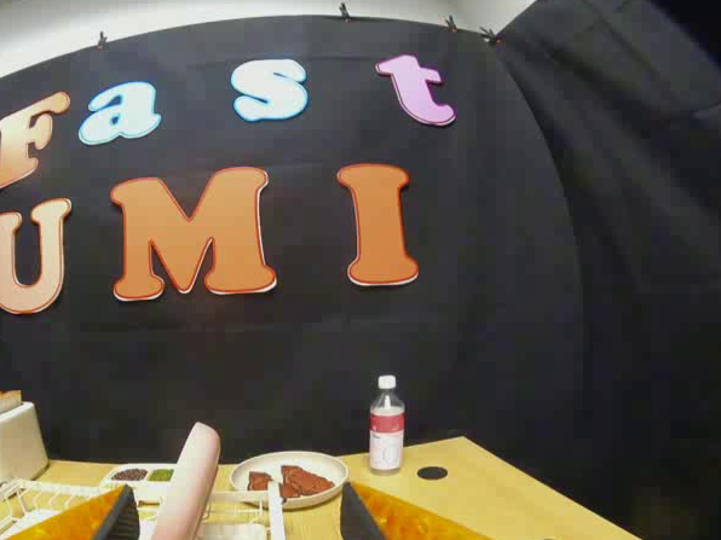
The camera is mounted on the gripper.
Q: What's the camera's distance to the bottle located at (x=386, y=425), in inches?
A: Approximately 22.9in.
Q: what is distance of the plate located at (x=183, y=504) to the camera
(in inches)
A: Approximately 8.6in.
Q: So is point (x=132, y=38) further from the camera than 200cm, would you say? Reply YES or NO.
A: NO.
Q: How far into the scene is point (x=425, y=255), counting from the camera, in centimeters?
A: Approximately 83.0cm.
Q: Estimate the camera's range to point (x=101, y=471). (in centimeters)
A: Approximately 50.6cm.
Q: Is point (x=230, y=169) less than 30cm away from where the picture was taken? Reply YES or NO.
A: NO.
